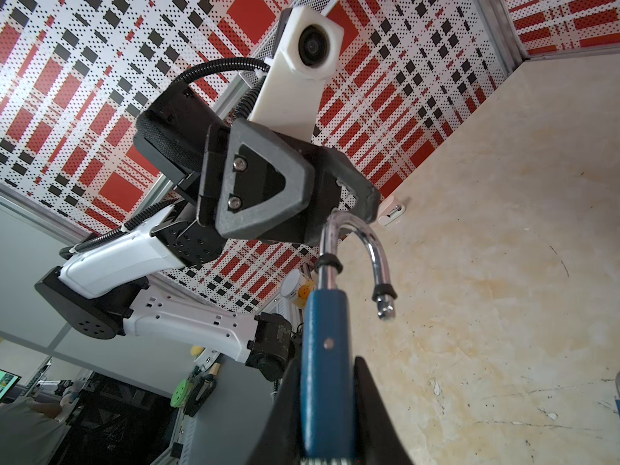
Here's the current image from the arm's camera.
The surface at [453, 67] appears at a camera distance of 62.1 cm.
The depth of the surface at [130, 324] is 40.6 cm.
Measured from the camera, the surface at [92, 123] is 57.3 cm away.
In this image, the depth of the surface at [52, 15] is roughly 49.2 cm.
